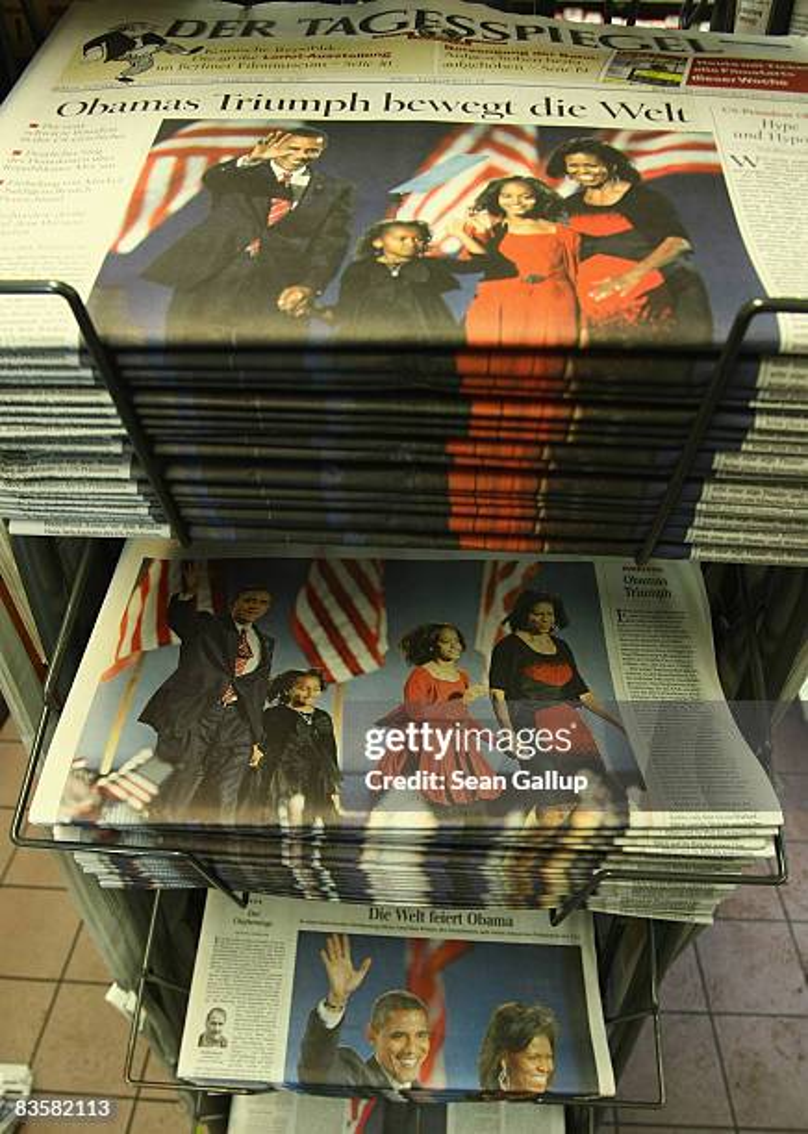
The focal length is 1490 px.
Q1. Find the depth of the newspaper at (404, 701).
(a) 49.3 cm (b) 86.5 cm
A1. (b)

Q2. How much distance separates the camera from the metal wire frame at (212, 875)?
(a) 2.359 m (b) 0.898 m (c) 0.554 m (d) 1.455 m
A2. (b)

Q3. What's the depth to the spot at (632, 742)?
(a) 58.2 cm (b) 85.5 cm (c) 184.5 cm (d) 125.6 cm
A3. (b)

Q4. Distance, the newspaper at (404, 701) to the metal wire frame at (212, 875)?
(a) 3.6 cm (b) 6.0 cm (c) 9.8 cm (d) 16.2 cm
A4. (d)

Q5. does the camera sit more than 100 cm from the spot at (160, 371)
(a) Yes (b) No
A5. (b)

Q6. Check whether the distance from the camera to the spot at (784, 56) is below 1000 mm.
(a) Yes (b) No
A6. (a)

